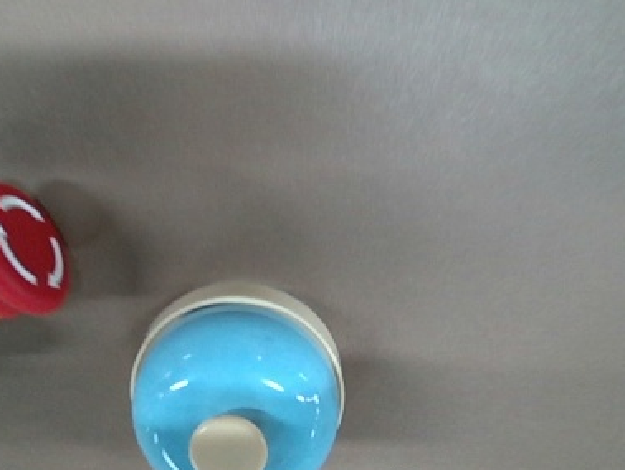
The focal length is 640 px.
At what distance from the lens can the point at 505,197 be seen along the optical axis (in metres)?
0.188

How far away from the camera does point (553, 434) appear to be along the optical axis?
0.679ft

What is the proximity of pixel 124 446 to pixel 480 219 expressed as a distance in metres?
0.132

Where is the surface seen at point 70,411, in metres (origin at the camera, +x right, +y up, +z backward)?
(-0.078, -0.057, -0.198)

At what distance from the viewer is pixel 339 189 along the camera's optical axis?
185mm

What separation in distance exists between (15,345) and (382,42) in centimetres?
14.2

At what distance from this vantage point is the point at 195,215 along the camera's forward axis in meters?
0.185

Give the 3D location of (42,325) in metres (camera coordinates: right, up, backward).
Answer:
(-0.084, -0.028, -0.191)

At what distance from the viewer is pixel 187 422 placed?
0.163 metres

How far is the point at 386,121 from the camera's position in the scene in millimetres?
181

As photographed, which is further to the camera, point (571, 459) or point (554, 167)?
point (571, 459)

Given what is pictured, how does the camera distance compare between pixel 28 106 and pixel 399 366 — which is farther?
pixel 399 366

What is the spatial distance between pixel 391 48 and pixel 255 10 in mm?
38

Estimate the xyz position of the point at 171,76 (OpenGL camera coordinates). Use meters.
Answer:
(-0.039, 0.044, -0.175)

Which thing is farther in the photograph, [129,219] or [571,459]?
[571,459]

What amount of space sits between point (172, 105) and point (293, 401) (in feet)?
0.286

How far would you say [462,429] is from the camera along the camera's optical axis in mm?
205

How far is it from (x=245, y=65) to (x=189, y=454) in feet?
0.346

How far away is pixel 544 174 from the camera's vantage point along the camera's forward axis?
0.187 m

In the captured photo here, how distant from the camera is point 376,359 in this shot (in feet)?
0.652
